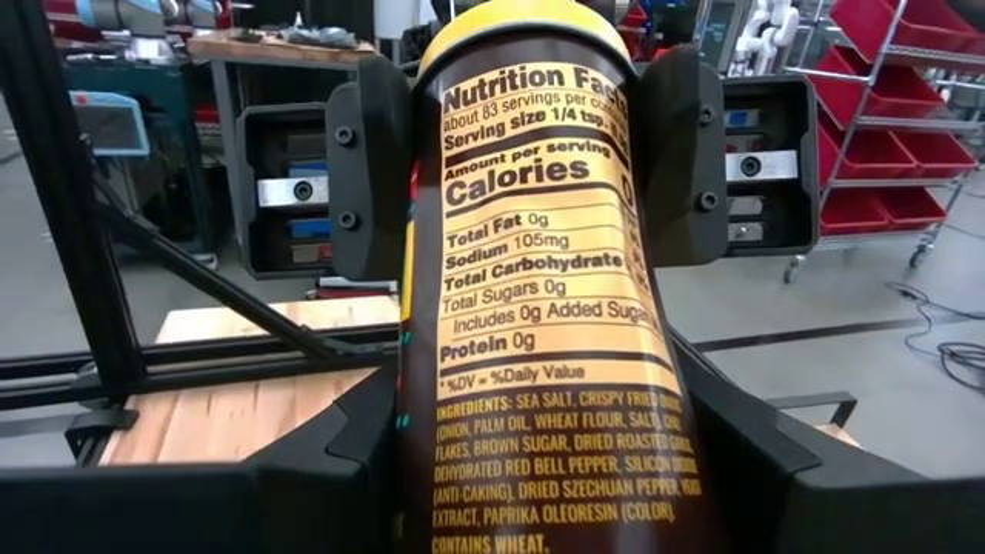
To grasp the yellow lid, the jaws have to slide left.
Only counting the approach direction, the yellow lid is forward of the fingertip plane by 1.2 cm.
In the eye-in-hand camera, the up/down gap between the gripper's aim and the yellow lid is 6.8 cm up.
